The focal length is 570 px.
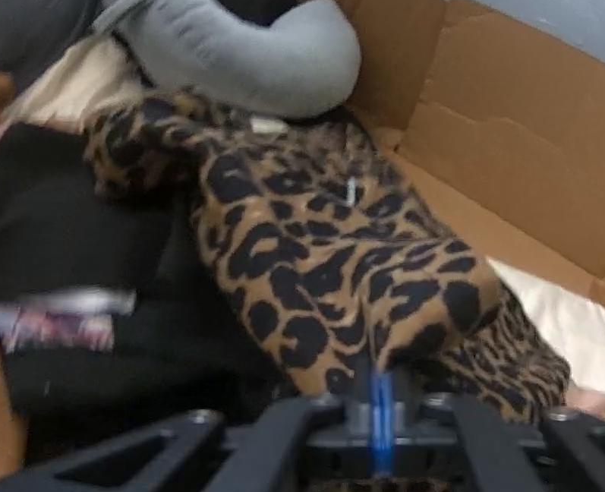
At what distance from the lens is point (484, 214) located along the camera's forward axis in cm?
55.1

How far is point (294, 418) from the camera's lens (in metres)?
0.098

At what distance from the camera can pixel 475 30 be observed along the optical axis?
1.705 ft

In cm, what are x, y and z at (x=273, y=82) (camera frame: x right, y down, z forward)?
(-2.6, -13.7, 46.5)

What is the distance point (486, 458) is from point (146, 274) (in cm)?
21.2

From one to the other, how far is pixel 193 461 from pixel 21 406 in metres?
0.180

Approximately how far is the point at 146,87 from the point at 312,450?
1.492 feet

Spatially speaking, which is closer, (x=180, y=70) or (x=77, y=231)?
(x=77, y=231)

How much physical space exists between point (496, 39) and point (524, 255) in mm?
215

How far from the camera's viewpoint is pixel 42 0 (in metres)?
0.415

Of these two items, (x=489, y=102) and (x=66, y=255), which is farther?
(x=489, y=102)

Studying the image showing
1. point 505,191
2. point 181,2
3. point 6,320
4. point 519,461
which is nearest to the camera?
point 519,461

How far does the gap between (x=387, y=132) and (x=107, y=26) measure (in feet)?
1.098

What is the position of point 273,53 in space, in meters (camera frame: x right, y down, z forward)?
(-0.027, -0.162, 0.461)

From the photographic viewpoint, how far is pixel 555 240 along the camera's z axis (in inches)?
20.48

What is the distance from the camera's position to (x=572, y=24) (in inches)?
19.11

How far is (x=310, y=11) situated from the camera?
20.65 inches

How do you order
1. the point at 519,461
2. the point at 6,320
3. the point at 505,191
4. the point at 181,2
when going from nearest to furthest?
the point at 519,461 → the point at 6,320 → the point at 181,2 → the point at 505,191

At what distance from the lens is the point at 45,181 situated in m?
0.291

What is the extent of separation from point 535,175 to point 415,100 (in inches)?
6.35

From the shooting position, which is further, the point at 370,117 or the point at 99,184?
the point at 370,117

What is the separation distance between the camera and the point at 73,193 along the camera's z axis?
0.288 m

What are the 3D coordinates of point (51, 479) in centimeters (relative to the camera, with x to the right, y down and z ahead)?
(-3.7, 3.3, 7.2)
